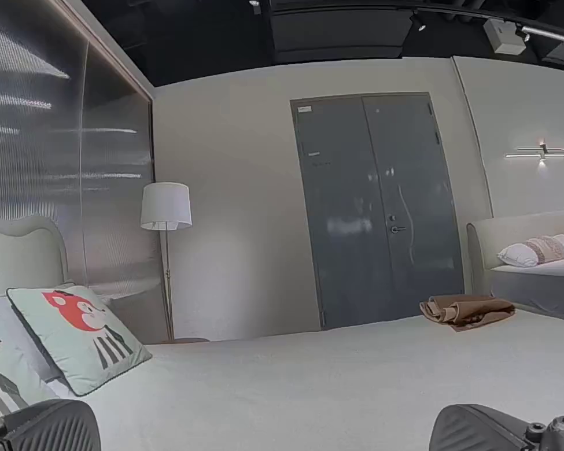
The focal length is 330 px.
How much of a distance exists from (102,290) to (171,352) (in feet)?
3.186

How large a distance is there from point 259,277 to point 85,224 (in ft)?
5.194

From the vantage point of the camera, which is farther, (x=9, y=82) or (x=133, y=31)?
(x=133, y=31)

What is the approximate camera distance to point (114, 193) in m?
2.203

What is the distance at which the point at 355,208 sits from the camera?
9.764ft

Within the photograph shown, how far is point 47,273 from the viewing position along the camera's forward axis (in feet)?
4.030

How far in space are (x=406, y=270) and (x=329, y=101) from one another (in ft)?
5.838

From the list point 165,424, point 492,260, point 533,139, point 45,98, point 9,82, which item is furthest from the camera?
point 533,139

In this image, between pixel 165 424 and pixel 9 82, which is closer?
pixel 165 424

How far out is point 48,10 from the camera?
1409mm

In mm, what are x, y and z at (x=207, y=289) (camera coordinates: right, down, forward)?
(-675, 575, 2885)

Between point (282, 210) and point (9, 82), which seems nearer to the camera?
point (9, 82)

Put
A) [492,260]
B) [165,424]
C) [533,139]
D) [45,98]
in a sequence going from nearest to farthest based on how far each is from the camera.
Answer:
[165,424]
[45,98]
[492,260]
[533,139]

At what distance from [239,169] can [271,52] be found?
4.137 ft

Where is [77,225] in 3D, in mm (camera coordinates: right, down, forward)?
(-1189, -20, 1684)

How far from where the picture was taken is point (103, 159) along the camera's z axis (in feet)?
6.864

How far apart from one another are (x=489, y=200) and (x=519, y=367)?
2920 millimetres

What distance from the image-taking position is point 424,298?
113.72 inches

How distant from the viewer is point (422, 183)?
2.996 metres

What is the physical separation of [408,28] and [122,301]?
3.364 meters

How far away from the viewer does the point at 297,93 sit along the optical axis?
10.194 ft

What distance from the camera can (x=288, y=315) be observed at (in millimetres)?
2862

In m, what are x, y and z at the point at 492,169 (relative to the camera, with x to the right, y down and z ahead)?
(2.194, -0.617, 2.977)
